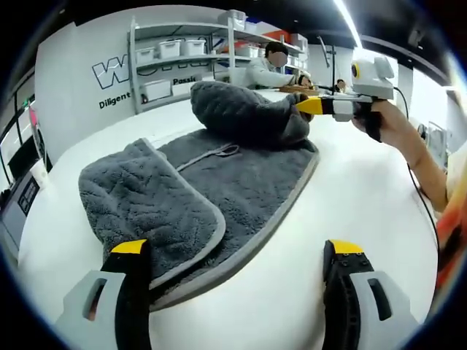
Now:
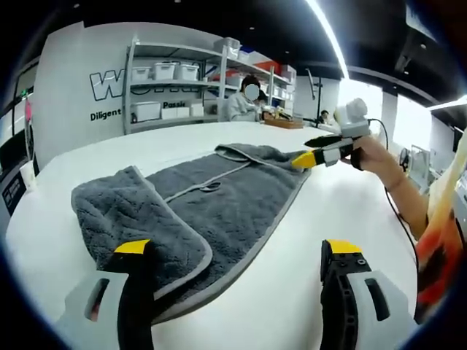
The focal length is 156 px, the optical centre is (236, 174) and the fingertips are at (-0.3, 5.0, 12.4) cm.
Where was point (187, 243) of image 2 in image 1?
[196, 216]
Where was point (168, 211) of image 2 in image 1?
[180, 180]
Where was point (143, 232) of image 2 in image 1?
[150, 208]
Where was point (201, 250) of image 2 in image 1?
[212, 224]
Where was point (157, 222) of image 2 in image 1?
[167, 194]
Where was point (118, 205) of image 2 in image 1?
[124, 181]
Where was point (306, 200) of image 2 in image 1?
[328, 170]
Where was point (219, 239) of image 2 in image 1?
[237, 206]
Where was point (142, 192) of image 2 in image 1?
[151, 164]
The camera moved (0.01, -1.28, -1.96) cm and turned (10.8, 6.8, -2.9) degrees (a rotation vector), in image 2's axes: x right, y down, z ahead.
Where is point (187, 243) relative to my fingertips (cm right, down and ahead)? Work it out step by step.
Same point in image 1: (196, 216)
Lens distortion: too large to triangulate
Depth by eye: about 14.0 cm
Right of the camera: about -5.0 cm
Down from the camera: about 6.9 cm
Offset = (right, down, depth) - fingertips = (-5.0, 6.9, 14.0) - (-0.3, 5.0, 12.4) = (-4.7, 1.9, 1.6) cm
Between the fingers? no
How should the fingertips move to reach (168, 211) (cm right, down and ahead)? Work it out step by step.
Same point in image 1: (180, 180)
Lens distortion: too large to triangulate
Depth by eye: about 18.1 cm
Right of the camera: about -8.6 cm
Down from the camera: about 4.6 cm
Offset = (right, down, depth) - fingertips = (-8.6, 4.6, 18.1) - (-0.3, 5.0, 12.4) = (-8.3, -0.4, 5.7) cm
Between the fingers? no
